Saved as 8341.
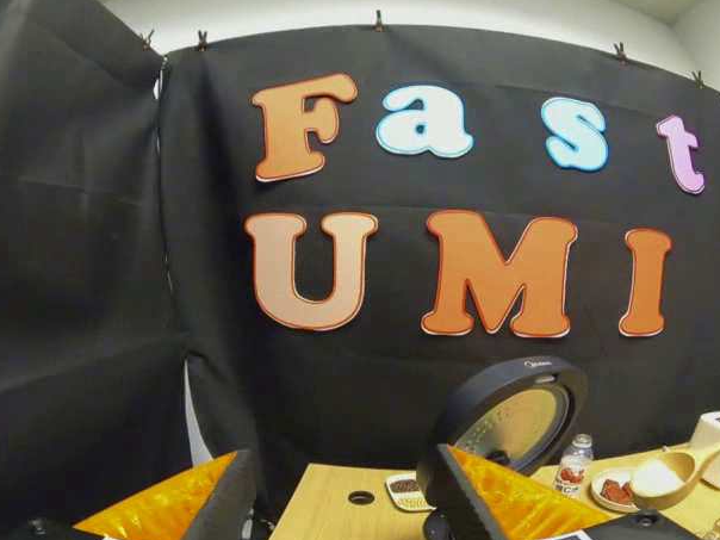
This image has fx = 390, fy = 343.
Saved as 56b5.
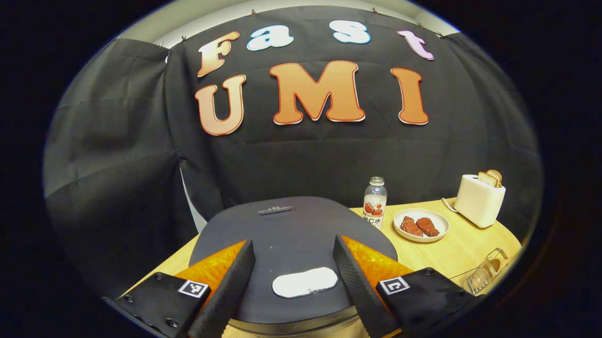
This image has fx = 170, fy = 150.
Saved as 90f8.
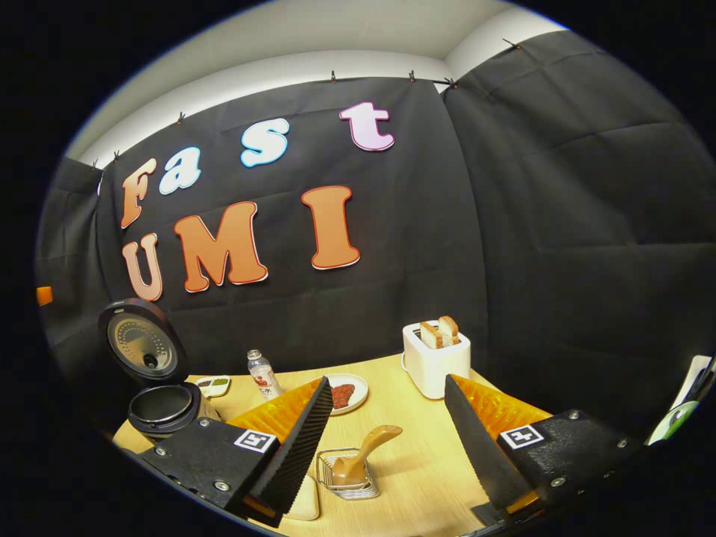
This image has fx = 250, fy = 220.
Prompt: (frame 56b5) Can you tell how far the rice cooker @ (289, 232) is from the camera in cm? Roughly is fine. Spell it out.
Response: nineteen centimetres

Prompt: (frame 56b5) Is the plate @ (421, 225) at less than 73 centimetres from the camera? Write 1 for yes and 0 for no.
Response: 1

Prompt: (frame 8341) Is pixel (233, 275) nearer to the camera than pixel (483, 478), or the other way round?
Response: pixel (483, 478)

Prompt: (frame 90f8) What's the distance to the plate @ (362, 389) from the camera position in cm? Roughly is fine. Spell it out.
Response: fifty-seven centimetres

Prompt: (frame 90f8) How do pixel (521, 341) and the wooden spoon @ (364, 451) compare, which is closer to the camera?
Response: the wooden spoon @ (364, 451)

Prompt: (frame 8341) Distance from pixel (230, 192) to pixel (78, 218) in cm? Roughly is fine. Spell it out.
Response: forty-two centimetres

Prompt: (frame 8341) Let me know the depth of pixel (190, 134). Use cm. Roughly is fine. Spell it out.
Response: ninety-four centimetres

